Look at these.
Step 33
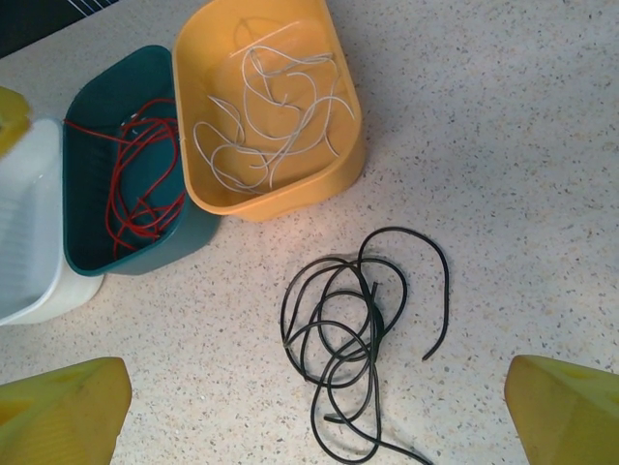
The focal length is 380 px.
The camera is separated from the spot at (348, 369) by 305 mm.
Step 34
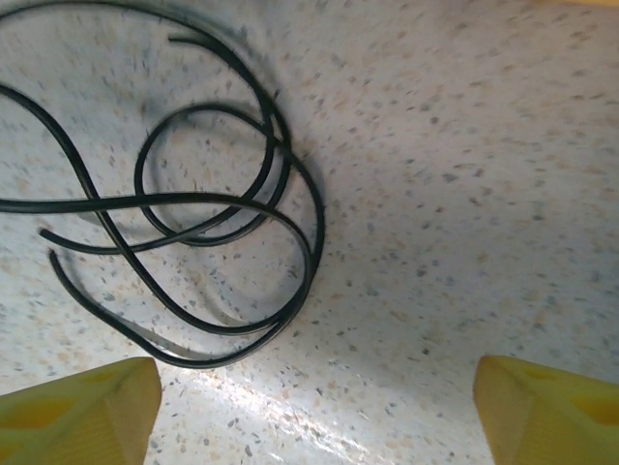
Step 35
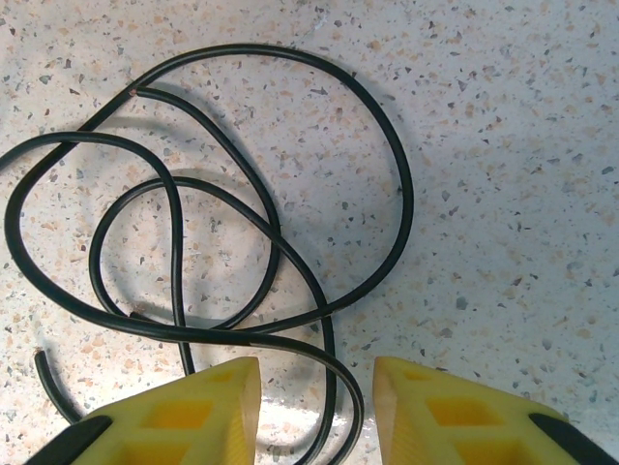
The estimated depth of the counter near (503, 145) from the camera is 116 mm.
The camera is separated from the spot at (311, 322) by 119 mm.
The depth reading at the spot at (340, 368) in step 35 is 116 mm.
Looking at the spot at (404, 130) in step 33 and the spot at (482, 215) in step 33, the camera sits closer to the spot at (482, 215) in step 33.
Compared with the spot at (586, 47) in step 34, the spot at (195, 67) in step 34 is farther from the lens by 25 mm.
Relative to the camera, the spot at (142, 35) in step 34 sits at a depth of 156 mm.
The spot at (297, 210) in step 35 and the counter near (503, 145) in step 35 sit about 67 mm from each other.
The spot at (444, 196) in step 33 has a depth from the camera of 310 mm.
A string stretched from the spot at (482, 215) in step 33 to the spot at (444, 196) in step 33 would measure 33 mm.
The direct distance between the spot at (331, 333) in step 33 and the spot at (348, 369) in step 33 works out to 32 mm.
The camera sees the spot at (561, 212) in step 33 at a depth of 274 mm.
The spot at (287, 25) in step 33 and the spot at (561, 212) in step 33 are 332 mm apart.
